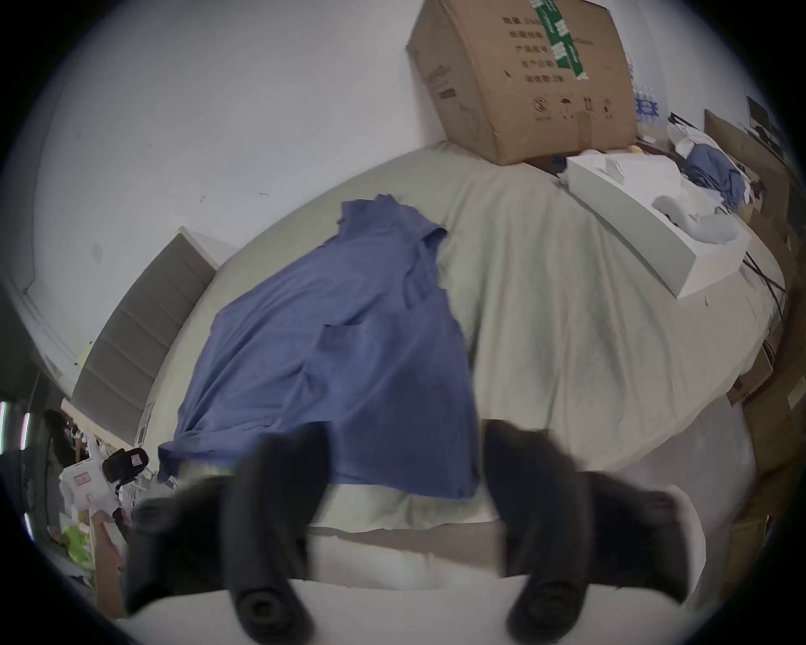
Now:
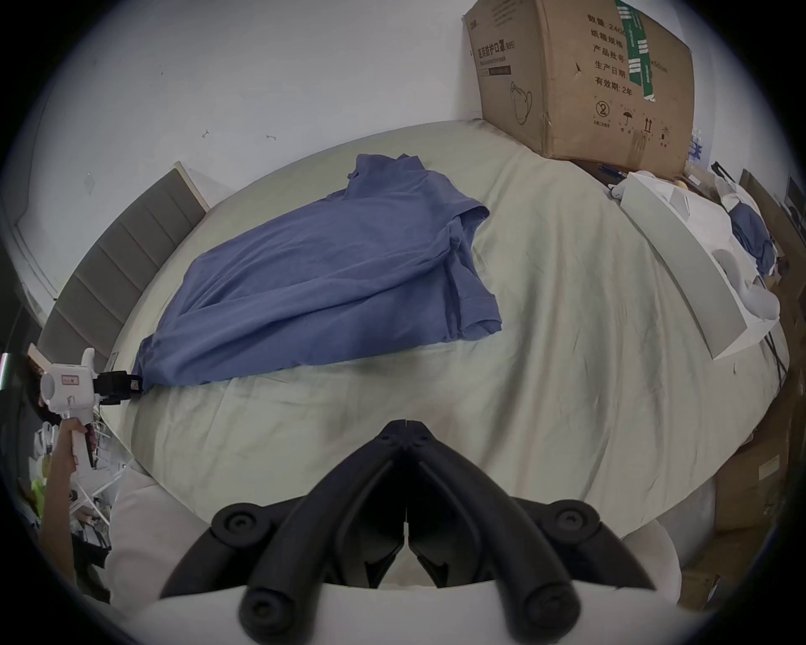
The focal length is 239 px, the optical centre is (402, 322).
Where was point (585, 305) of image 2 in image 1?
[530, 284]
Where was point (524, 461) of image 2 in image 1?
[488, 407]
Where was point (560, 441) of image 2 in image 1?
[516, 388]
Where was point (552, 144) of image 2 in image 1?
[503, 151]
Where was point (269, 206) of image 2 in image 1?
[275, 258]
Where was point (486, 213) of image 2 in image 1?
[445, 232]
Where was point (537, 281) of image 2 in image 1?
[488, 276]
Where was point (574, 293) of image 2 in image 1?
[519, 277]
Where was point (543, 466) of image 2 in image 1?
[505, 409]
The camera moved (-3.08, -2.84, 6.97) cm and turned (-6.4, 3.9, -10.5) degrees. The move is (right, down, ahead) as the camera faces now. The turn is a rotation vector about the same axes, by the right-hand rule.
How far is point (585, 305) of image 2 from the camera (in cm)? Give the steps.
Same point in image 1: (530, 284)
Lens distortion: too large to triangulate
Depth by eye ≈ 17.3 cm
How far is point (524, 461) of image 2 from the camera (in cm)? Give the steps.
Same point in image 1: (488, 407)
Lens distortion: too large to triangulate
Depth by eye ≈ 12.2 cm
